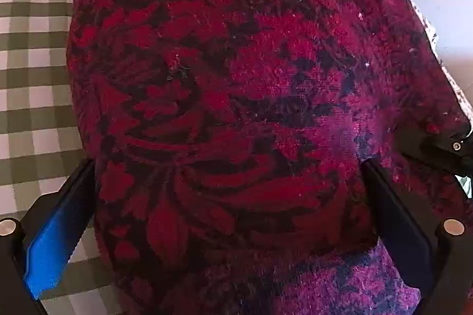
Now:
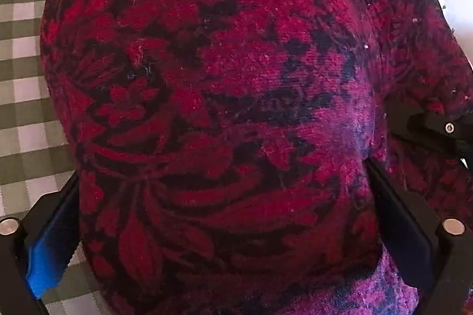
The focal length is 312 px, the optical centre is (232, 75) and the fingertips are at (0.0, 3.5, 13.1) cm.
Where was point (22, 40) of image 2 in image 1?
[37, 51]
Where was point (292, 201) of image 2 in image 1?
[300, 187]
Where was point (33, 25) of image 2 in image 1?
[49, 37]
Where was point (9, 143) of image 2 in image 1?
[24, 145]
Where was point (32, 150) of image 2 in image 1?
[45, 152]
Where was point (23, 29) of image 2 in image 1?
[39, 41]
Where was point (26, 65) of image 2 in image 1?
[41, 75]
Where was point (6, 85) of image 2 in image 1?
[21, 91]
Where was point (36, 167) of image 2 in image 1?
[49, 169]
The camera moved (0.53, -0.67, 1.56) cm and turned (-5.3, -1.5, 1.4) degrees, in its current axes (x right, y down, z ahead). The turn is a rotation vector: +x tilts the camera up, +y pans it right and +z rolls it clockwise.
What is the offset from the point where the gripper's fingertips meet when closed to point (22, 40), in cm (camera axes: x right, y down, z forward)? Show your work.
Match in image 1: (37, 51)
Lens distortion: too large to triangulate
Depth ≈ 14.9 cm
Right of the camera ≈ -12.1 cm
Down from the camera ≈ -2.1 cm
From the fingertips = (right, down, depth) - fingertips = (-12.1, -2.1, 14.9) - (0.0, 3.5, 13.1) = (-12.1, -5.6, 1.8) cm
Would closing now pinch that exact spot? no
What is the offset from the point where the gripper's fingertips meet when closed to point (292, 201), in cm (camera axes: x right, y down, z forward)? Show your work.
Match in image 1: (300, 187)
Lens distortion: large, but it mostly cancels out here
With the camera's turn undone = (300, 187) rotated by (5.3, 1.5, -1.4) degrees = (309, 154)
Parallax in y = 154 - 201 = -47 px
Pixels from centre = 154 - 75 = 79 px
Depth = (focal length · move down - pixels from centre · move ahead) / parallax = (312 · (-0.67) - 79 · 1.56) / (-47) = (-209.04 - 123.24) / (-47) = -332.28 / (-47) = 7.1 cm
Right of the camera ≈ 1.5 cm
Down from the camera ≈ 3.1 cm
From the fingertips = (right, down, depth) - fingertips = (1.5, 3.1, 7.1) - (0.0, 3.5, 13.1) = (1.5, -0.4, -6.0) cm
Would closing now pinch that exact spot? no
